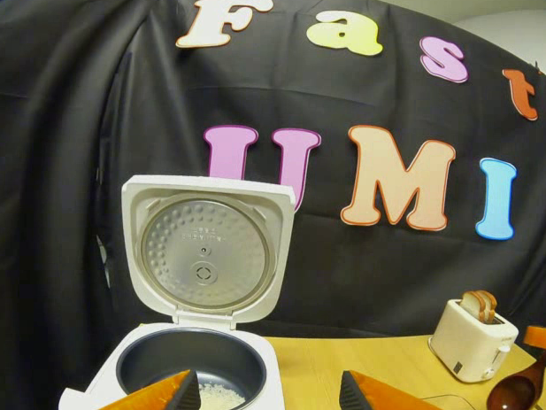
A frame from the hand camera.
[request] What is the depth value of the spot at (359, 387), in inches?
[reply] 4.0
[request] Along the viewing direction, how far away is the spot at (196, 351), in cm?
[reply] 37.0
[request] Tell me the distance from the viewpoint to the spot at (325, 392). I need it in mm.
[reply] 415
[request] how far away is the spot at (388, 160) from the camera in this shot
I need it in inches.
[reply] 27.0
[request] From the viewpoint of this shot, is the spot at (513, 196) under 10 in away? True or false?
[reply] false
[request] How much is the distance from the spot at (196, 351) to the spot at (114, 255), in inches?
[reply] 17.6
